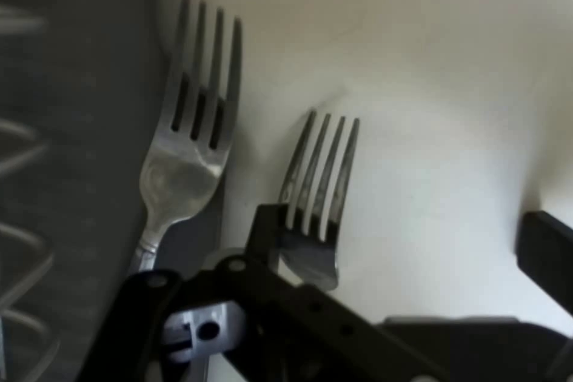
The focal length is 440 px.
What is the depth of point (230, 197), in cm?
16.4
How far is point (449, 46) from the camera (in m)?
0.137
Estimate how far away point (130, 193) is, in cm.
14.9
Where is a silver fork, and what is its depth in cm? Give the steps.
Position in the image: (183, 166)
Edges: (155, 133), (229, 151)
Apparent span = sqrt((229 - 155)**2 + (151 - 133)**2) = 76 px
Actual span ~ 2.4 cm
Distance from the camera = focal length * actual span / apparent span = 440 * 2.4 / 76 = 13.9 cm
